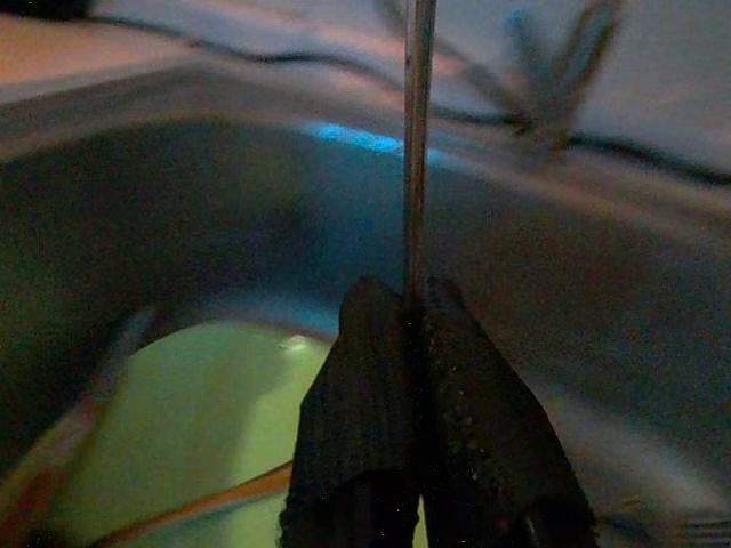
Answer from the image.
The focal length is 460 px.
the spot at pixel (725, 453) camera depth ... 31 cm.
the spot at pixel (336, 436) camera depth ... 6 cm.
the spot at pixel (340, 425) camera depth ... 6 cm.
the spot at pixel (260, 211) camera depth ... 33 cm.
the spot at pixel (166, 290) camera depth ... 32 cm.
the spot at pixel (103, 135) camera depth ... 25 cm.
